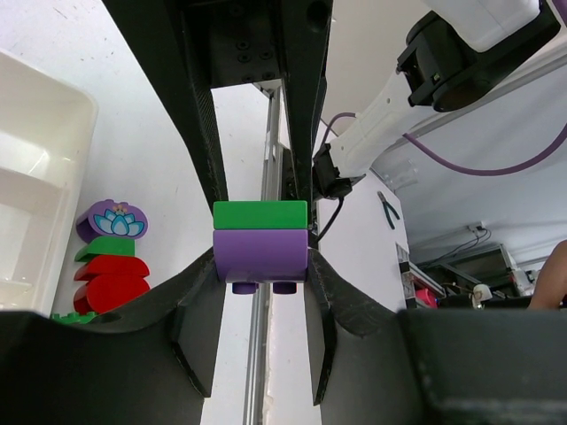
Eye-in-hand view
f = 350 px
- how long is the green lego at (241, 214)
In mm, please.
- 31 millimeters
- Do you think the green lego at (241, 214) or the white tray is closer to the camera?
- the green lego
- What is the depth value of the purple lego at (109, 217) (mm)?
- 354 millimeters
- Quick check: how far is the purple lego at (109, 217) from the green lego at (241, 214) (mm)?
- 286 millimeters
